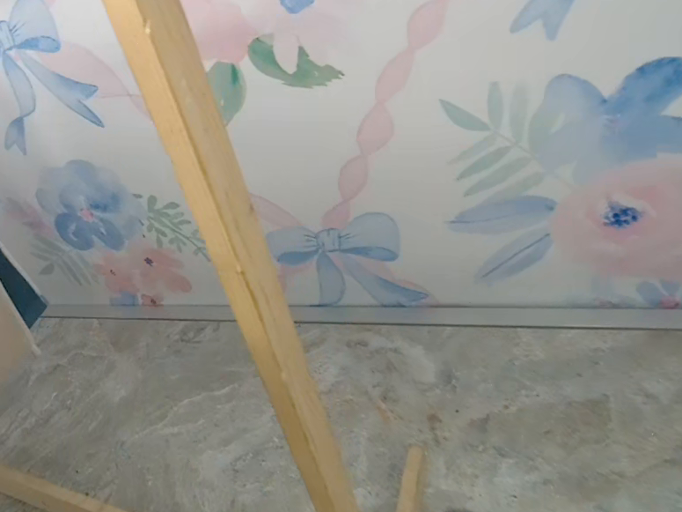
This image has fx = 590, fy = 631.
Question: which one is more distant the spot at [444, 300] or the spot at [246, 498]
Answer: The spot at [444, 300]

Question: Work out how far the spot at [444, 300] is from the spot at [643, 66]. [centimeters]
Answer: 28.2 centimetres

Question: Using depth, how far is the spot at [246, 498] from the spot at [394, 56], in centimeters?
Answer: 39.5 centimetres

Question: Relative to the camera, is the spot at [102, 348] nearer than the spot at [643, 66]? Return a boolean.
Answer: False

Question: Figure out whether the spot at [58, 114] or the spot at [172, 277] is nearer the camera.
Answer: The spot at [58, 114]

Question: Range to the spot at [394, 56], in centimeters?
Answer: 53.6 centimetres

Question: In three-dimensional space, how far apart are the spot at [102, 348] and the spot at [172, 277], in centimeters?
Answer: 12.8 centimetres

